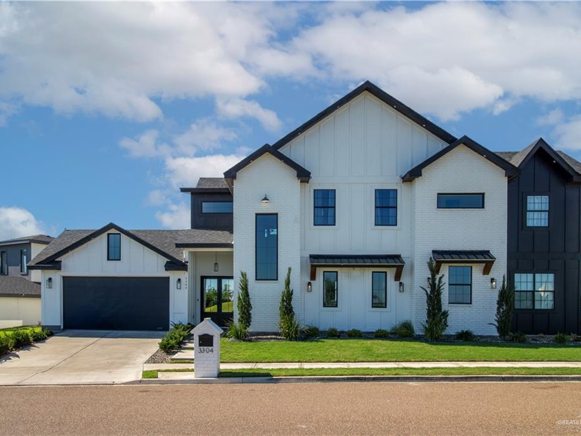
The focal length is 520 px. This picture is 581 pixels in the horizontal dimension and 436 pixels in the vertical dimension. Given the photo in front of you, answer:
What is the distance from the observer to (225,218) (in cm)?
2501

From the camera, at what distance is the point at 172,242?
23171 millimetres

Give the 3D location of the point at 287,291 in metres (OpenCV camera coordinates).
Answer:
(-0.12, 2.71, 19.17)

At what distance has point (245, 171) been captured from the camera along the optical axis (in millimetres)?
20229

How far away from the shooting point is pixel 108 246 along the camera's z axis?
856 inches

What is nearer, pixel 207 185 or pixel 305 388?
pixel 305 388

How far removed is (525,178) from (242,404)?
1526 centimetres

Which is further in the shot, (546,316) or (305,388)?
(546,316)

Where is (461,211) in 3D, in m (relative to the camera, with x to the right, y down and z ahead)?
(6.45, -0.23, 19.72)

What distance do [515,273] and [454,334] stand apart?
3.53 m

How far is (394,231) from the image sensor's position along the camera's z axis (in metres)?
20.3

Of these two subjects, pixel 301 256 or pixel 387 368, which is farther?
pixel 301 256

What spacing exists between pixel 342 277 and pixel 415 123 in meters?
6.64

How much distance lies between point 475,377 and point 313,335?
7.40 m

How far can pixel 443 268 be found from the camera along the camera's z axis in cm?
1966

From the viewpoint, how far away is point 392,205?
2039 centimetres

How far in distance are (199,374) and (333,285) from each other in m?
8.40

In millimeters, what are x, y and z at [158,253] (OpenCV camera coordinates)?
(-5387, 1445, 21280)

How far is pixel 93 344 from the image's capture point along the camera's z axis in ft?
60.6

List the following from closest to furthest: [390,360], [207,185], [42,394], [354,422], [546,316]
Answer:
[354,422] < [42,394] < [390,360] < [546,316] < [207,185]

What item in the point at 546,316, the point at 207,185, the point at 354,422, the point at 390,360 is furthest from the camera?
the point at 207,185

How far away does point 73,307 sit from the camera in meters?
21.9

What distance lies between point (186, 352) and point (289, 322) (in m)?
3.92
